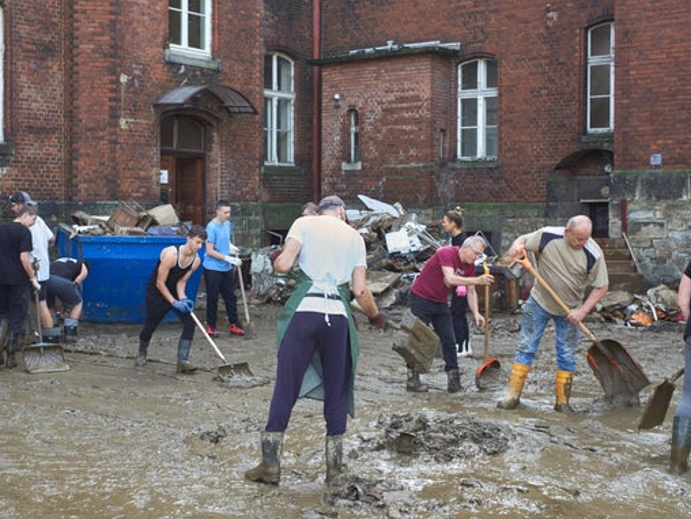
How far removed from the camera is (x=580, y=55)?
19.3m

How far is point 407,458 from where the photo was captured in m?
7.07

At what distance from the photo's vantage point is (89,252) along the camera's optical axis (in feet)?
46.1

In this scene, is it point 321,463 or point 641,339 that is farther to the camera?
point 641,339

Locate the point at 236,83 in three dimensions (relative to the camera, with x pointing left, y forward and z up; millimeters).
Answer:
(2148, 20395, 3445)

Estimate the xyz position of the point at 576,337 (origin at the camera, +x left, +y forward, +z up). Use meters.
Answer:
(-1.97, 8.87, -0.66)

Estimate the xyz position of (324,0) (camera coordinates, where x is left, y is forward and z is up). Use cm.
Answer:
(46, 2265, 565)

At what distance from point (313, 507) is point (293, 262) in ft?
4.92

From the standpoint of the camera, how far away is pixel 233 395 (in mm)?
9425

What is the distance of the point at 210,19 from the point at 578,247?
1291cm

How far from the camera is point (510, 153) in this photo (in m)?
20.3

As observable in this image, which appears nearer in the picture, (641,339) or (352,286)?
(352,286)

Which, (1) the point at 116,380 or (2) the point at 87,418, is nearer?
(2) the point at 87,418

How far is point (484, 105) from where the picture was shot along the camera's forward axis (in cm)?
2080

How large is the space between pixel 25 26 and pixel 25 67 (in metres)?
0.68

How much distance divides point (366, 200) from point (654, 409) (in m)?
13.3

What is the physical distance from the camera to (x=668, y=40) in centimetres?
1629

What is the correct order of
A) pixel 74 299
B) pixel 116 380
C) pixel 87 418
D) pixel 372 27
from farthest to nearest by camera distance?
pixel 372 27 > pixel 74 299 > pixel 116 380 > pixel 87 418

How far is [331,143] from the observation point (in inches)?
880

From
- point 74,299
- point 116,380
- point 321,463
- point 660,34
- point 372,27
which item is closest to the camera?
point 321,463

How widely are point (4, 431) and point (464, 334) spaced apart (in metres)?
5.49

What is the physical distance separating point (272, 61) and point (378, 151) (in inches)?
120

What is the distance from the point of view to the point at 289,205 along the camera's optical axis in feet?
72.5
